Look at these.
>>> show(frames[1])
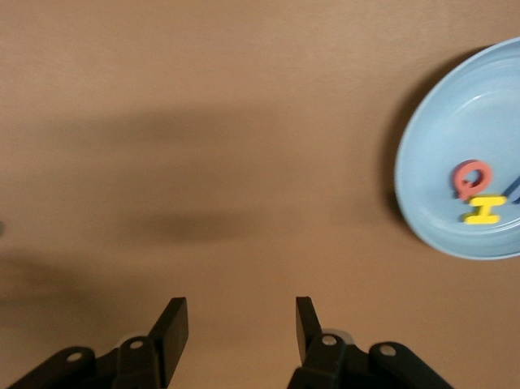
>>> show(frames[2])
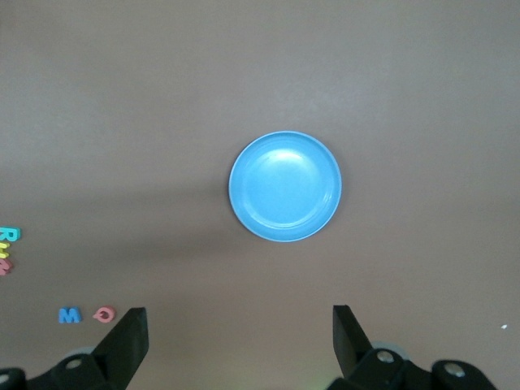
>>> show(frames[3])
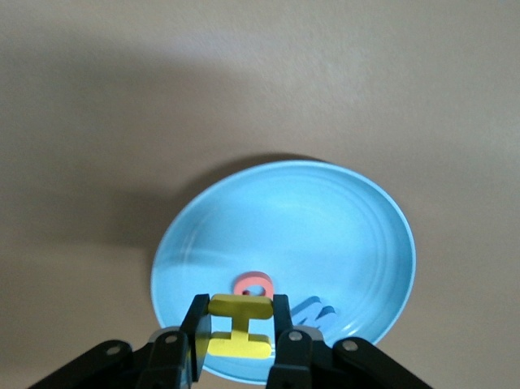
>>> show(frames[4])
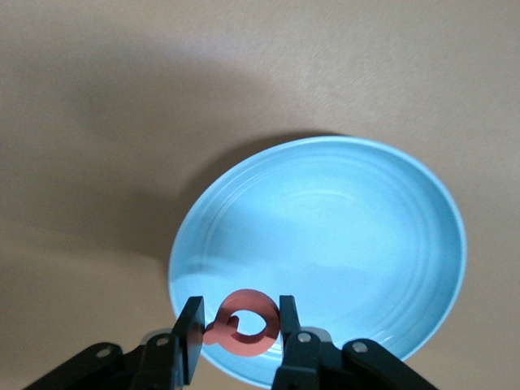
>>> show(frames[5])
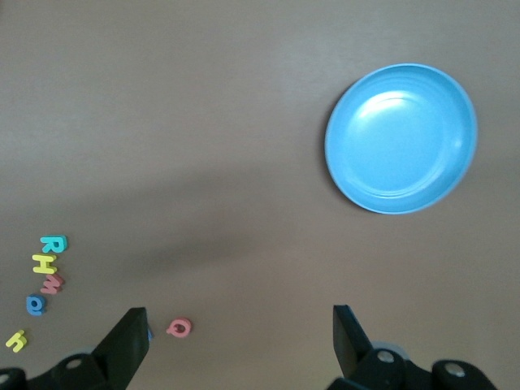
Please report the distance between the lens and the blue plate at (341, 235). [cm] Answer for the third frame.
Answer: 24.7 cm
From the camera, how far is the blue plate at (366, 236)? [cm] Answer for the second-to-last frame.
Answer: 22.2 cm
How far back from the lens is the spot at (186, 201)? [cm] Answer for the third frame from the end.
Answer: 22.5 cm
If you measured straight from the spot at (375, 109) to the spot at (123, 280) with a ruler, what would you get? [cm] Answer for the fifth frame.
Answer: 45.3 cm
